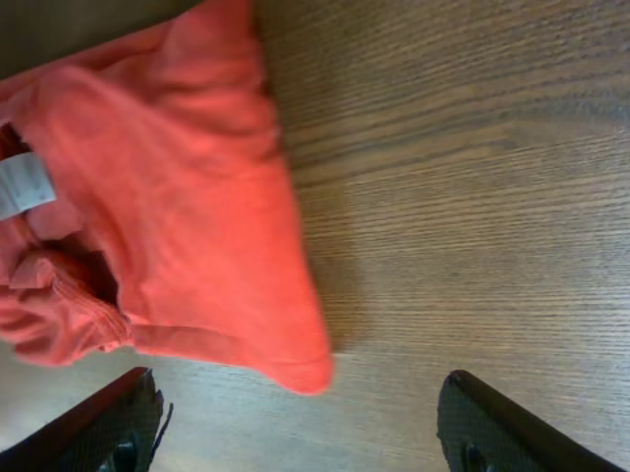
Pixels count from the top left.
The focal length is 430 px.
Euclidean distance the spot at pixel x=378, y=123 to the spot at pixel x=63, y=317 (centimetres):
26
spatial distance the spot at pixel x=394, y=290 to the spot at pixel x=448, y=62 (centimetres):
11
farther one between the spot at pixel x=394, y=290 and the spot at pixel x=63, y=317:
spot at pixel x=63, y=317
